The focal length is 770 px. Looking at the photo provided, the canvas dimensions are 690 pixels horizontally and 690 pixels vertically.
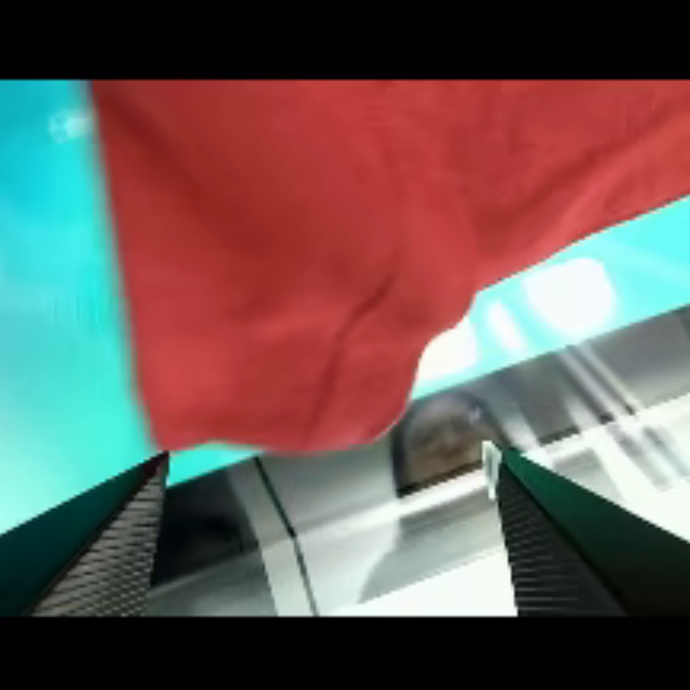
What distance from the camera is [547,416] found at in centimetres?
29.2

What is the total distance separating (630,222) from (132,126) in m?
0.155

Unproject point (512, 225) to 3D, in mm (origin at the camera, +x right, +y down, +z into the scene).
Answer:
(50, -36, 232)

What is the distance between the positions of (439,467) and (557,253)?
3.73 inches

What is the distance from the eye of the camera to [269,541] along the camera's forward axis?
29.3cm

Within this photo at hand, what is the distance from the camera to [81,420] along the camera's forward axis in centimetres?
23.4

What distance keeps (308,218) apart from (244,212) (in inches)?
0.71

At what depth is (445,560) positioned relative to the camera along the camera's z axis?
0.330 metres

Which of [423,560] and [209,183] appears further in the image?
[423,560]

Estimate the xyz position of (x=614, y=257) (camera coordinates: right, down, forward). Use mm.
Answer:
(88, -29, 253)

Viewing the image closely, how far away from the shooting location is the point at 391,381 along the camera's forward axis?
0.258m

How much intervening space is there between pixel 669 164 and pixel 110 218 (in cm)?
16.5

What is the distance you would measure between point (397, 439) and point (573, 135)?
0.118 meters

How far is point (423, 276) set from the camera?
231mm

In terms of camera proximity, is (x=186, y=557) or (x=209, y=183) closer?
(x=209, y=183)

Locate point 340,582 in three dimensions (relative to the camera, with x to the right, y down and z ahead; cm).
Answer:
(-0.2, 10.0, 32.0)

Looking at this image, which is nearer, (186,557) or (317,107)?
(317,107)

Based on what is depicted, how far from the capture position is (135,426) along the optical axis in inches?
9.50

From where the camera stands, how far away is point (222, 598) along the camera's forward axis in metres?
0.306

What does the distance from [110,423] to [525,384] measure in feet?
0.474

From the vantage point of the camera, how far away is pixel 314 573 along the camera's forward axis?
1.022 ft
